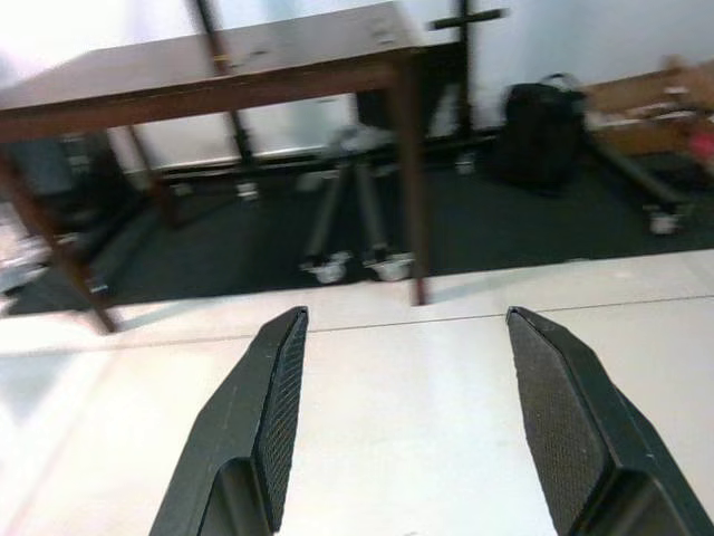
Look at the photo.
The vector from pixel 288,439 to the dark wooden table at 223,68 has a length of 41 in.
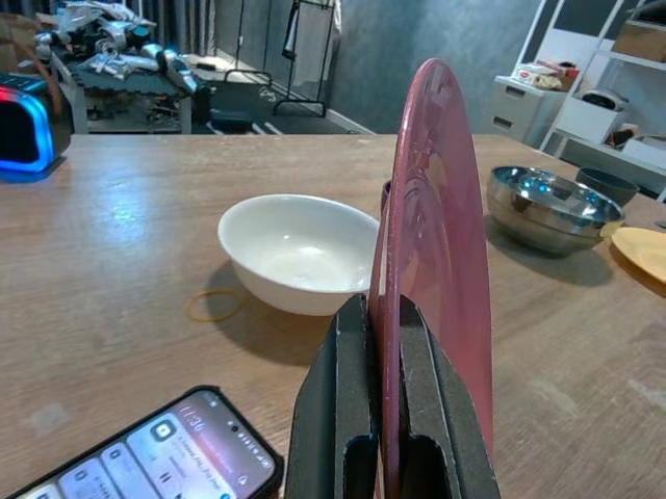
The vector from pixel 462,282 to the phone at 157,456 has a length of 6 in.
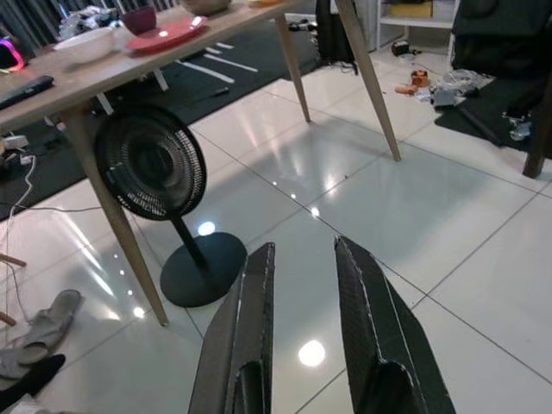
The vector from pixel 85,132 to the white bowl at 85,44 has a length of 9 in.
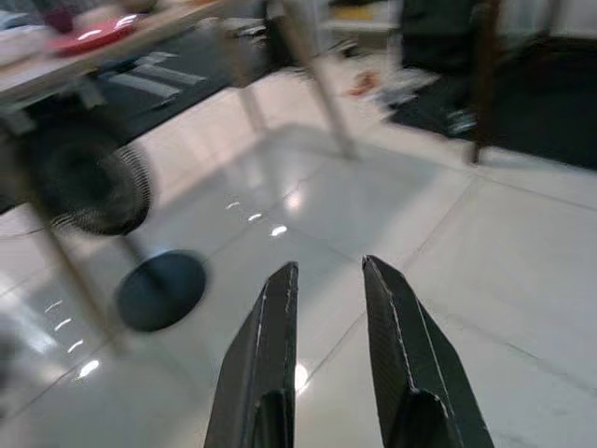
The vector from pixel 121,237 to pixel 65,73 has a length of 16 in.
